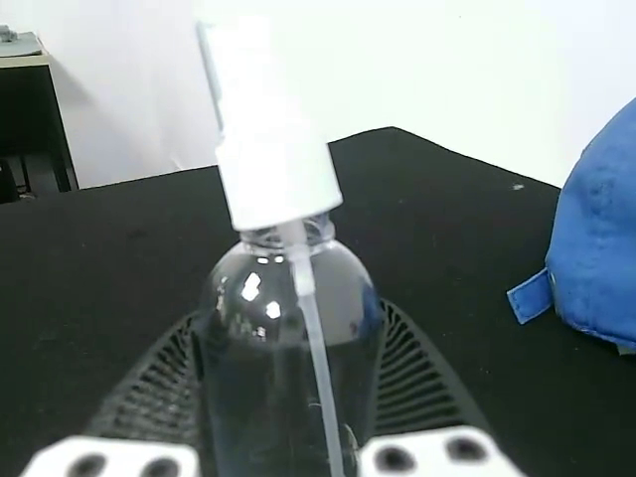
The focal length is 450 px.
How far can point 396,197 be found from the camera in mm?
342

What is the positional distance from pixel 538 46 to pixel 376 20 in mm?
215

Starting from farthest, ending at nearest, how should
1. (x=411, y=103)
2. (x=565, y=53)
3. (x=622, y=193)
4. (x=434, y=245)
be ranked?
(x=411, y=103), (x=565, y=53), (x=434, y=245), (x=622, y=193)

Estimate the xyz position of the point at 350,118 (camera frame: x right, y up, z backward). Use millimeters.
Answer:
(56, 167, -661)

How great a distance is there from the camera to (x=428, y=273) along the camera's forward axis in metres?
0.256

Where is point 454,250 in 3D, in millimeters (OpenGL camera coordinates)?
(86, -11, -275)

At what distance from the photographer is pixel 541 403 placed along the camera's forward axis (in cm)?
18.1

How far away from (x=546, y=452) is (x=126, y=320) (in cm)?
19.1

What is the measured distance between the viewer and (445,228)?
29.8 cm

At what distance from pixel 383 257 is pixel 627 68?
0.893 ft

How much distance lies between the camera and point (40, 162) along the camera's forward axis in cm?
126.6

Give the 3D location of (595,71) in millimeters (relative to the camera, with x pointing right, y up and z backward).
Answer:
(240, 137, -383)

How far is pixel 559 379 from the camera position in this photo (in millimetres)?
190

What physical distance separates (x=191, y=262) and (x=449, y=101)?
14.78 inches

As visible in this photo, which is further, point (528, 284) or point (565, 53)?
point (565, 53)

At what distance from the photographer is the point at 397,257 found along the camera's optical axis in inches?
10.69

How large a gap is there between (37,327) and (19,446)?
71mm

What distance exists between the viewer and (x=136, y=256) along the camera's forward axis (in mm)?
276

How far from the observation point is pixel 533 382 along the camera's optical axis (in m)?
0.190

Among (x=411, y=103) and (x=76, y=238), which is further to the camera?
(x=411, y=103)

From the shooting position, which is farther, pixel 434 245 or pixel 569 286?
pixel 434 245

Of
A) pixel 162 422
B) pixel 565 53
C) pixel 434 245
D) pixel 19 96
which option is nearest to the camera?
pixel 162 422
